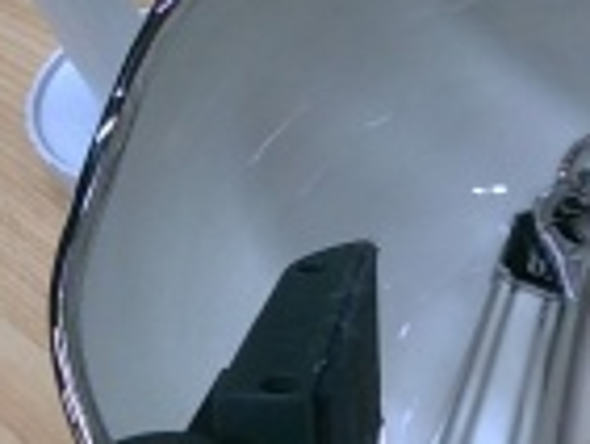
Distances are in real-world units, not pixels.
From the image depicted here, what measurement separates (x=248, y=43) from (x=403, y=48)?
0.027 meters

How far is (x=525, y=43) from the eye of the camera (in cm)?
15.5

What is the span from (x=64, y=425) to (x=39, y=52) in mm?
120

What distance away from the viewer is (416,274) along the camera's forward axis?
0.570 feet

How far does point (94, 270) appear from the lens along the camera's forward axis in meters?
0.136

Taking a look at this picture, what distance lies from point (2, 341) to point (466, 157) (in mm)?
131

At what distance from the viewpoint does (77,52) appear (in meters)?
0.231

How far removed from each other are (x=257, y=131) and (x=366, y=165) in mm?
22

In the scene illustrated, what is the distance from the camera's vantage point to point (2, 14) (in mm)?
303

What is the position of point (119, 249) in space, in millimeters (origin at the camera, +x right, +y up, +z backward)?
(-25, -4, -140)

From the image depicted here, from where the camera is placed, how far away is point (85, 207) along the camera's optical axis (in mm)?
138

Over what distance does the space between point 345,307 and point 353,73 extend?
0.241 feet

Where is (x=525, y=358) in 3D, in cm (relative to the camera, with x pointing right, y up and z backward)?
(4.2, -2.5, -16.0)

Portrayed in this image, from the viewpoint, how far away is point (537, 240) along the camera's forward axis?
0.168 m

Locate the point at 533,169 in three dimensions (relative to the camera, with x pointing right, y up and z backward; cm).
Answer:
(4.5, 1.0, -16.9)

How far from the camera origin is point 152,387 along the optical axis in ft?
0.448

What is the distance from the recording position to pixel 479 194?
0.562 feet

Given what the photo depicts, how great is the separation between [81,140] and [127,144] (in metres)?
0.111
